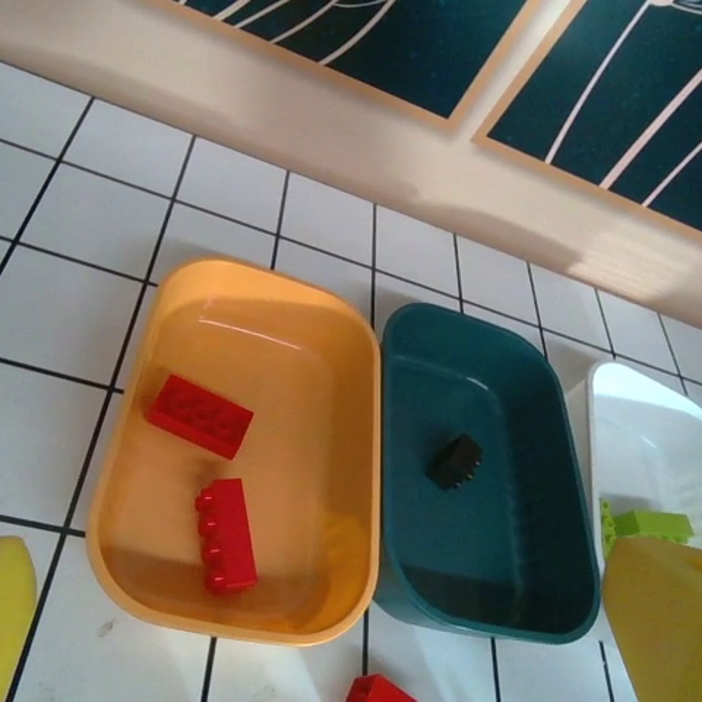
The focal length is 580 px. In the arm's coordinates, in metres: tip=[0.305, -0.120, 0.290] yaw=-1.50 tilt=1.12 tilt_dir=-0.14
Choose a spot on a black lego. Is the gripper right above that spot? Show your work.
Black lego: pixel (455, 461)
Spot straight below the gripper: (103, 699)
Error right in the picture ≈ 0.219 m
Error up in the picture ≈ 0.160 m
Picture right, in the arm's axes = (cos(yaw), sin(yaw)) = (cos(-1.50), sin(-1.50)) = (0.071, -0.997)
Picture up, in the arm's axes = (-sin(yaw), cos(yaw)) = (0.997, 0.071)
Move = error right × picture right + error up × picture up = 0.219 × (0.071, -0.997) + 0.160 × (0.997, 0.071) = (0.175, -0.207) m
Goal = tip + move = (0.305, -0.120) + (0.175, -0.207) = (0.480, -0.327) m
Distance to move = √(0.175² + (-0.207)²) = 0.271 m
Lined up (within 0.02 m)? 0.271 ≥ 0.02, so no
